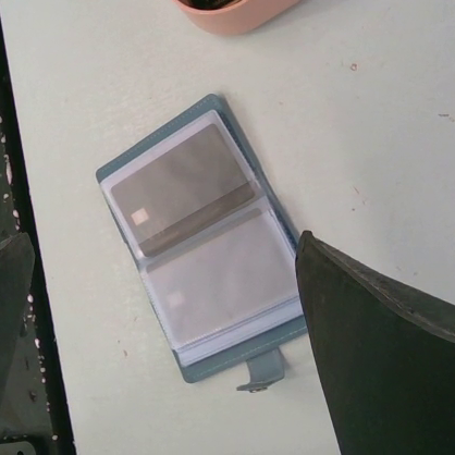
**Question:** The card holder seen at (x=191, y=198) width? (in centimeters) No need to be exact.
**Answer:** 10 cm.

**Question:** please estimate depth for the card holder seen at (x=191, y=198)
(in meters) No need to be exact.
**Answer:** 0.30 m.

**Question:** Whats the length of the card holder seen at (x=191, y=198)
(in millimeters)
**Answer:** 157 mm.

